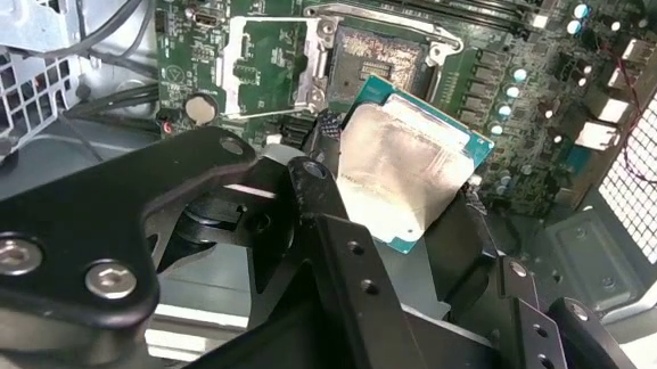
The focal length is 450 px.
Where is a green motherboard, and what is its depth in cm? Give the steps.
Position in the image: (274, 23)
Edge pixels: (161, 72), (601, 72)
Size in pixels = 601 - 161 = 440 px
Real size ~ 29.3 cm
Distance = focal length * real size / size in pixels = 450 * 29.3 / 440 = 30.0 cm
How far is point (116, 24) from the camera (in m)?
0.235
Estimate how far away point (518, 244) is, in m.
0.331
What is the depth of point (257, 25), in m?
0.285
